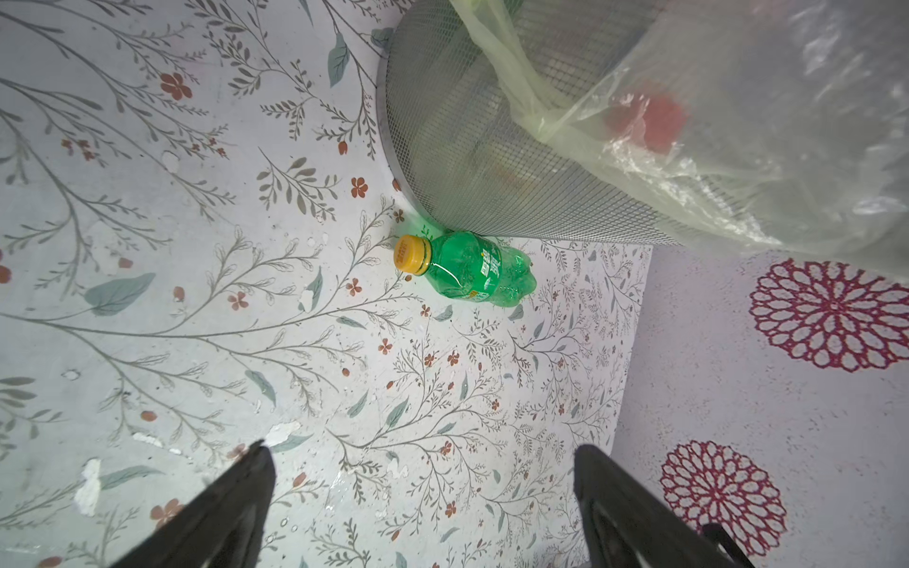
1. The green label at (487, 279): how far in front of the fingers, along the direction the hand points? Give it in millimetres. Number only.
198
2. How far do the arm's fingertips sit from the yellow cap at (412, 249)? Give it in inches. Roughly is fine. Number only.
7
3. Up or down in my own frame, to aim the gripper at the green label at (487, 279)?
down
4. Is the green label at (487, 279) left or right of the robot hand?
right
